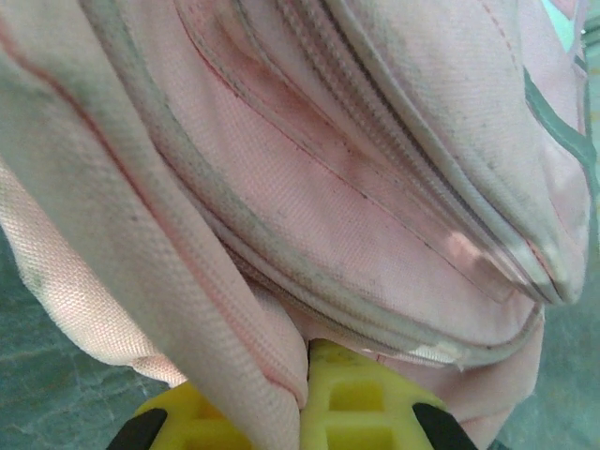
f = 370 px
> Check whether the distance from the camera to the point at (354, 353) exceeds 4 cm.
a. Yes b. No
a
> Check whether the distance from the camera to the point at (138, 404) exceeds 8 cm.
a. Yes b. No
a
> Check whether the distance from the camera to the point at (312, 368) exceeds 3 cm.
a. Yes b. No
a
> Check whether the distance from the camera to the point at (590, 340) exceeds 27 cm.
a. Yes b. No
a
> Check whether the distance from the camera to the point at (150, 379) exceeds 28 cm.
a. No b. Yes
a
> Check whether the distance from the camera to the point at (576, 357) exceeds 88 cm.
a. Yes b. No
b
